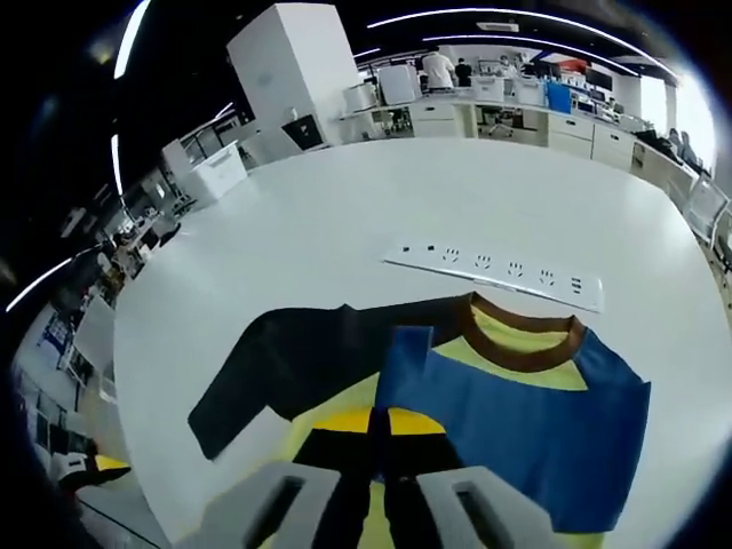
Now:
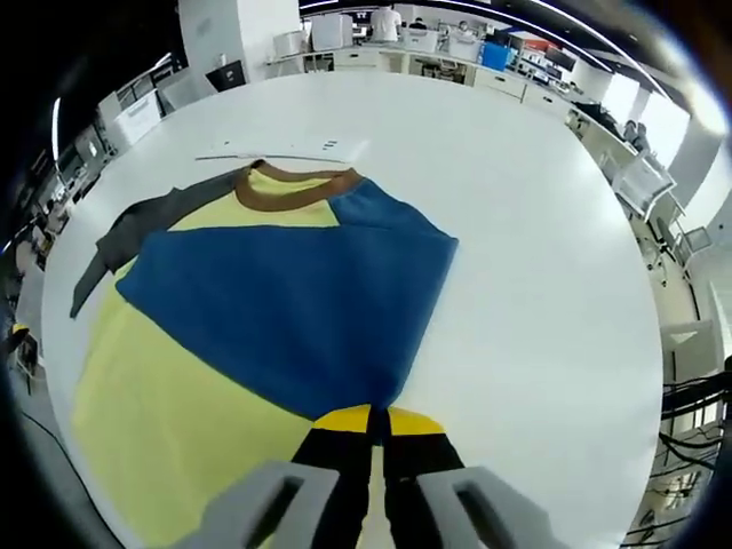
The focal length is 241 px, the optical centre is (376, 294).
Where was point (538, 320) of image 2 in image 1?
out of view
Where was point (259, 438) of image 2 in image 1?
out of view
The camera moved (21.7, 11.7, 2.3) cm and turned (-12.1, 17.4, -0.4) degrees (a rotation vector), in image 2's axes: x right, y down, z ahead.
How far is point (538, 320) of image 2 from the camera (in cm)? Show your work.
Same point in image 1: out of view, so can't triangulate
Estimated depth ~ 15.0 cm
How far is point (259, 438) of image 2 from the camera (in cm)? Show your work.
Same point in image 1: out of view, so can't triangulate
Estimated depth ~ 11.2 cm
